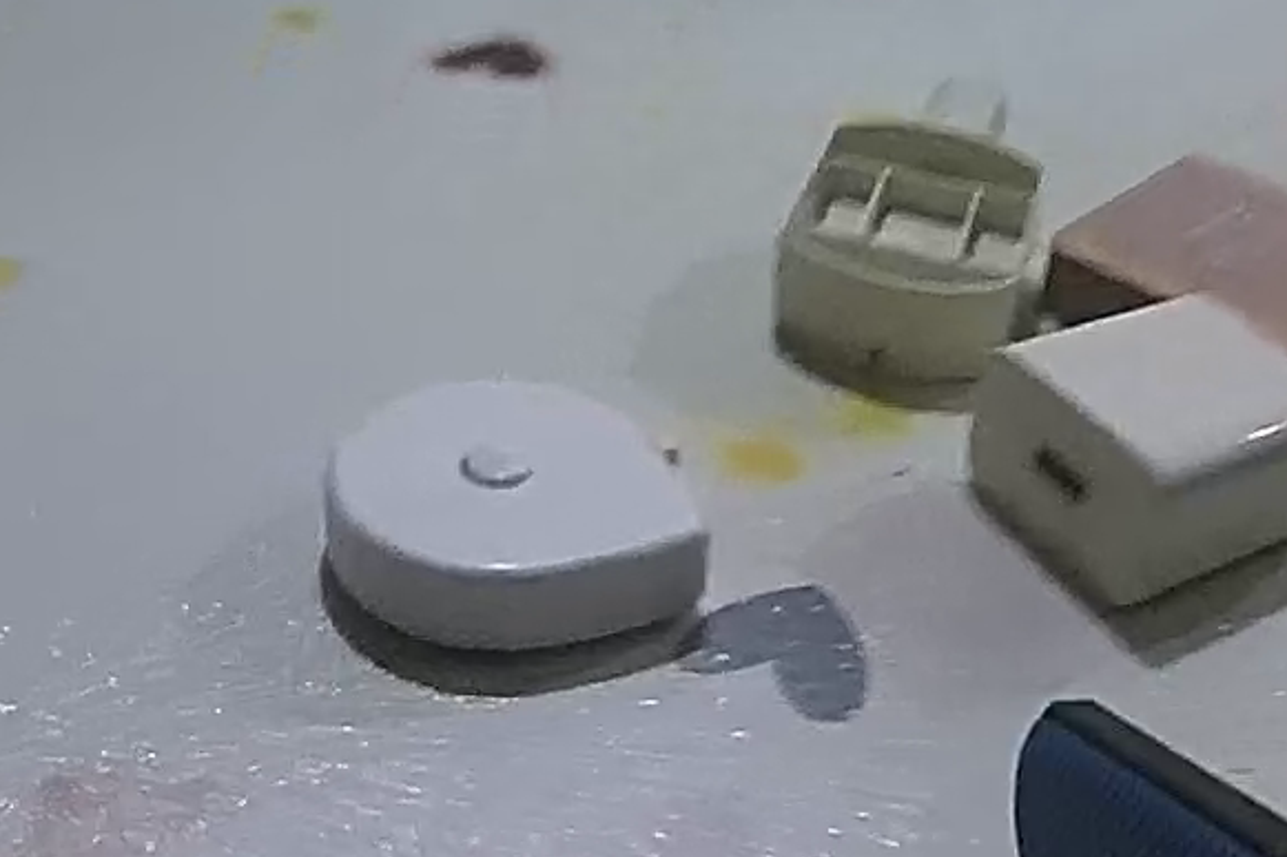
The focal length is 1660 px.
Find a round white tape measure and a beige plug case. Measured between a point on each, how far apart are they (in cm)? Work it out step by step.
Round white tape measure: pixel (515, 537), depth ≈ 23.8 cm
Beige plug case: pixel (909, 249), depth ≈ 31.1 cm
Offset across the image ≈ 9.0 cm
Depth offset = 31.1 - 23.8 = 7.3 cm
Total distance = sqrt(offset across the image^2 + depth offset^2) = sqrt(9.0^2 + 7.3^2) = 11.6 cm
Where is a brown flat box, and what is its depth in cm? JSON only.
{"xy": [1234, 255], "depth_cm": 32.0}
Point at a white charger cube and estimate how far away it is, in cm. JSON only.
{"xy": [1164, 444], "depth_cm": 24.0}
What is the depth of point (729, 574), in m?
0.256
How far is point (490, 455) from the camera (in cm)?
25.5
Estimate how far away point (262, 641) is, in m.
0.241
